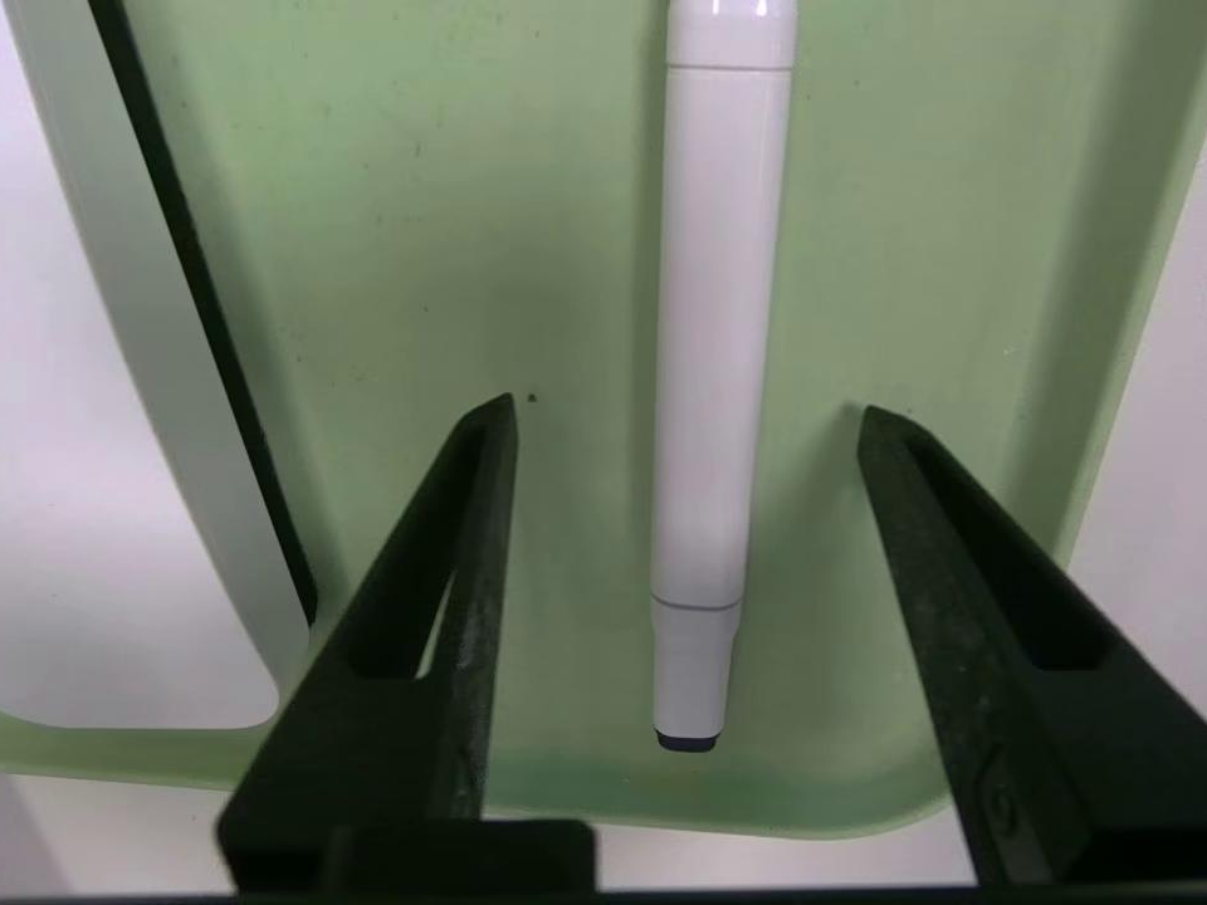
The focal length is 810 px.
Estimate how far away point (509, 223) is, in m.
0.120
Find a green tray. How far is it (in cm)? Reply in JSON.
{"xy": [414, 140], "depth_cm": 11.6}
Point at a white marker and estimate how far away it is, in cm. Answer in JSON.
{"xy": [733, 35], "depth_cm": 9.7}
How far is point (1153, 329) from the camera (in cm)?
12.0
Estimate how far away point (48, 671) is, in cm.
13.6
